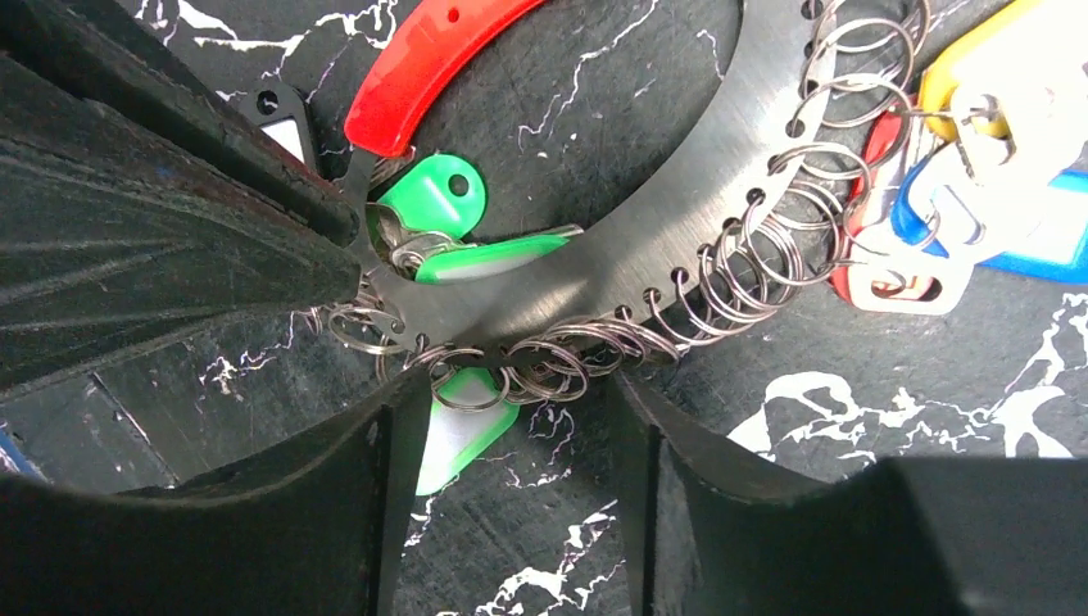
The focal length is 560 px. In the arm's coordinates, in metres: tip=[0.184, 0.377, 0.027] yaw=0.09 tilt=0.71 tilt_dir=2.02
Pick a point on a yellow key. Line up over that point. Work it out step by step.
Yellow key: at (1029, 39)
Spot straight below the gripper: (516, 378)
Gap right in the image ≈ 0.106 m
Gap up in the image ≈ 0.079 m
Image right, in the arm's axes = (cos(yaw), sin(yaw)) = (cos(0.09), sin(0.09)) = (0.996, 0.090)
Image up, in the arm's axes = (-sin(yaw), cos(yaw)) = (-0.090, 0.996)
Move = gap right × image right + gap up × image up = 0.106 × (0.996, 0.090) + 0.079 × (-0.090, 0.996) = (0.098, 0.088) m
Target = tip + move = (0.184, 0.377) + (0.098, 0.088) = (0.282, 0.465) m
Distance to move = √(0.098² + 0.088²) = 0.132 m
Lined up already (within 0.02 m)? 0.132 ≥ 0.02, so no
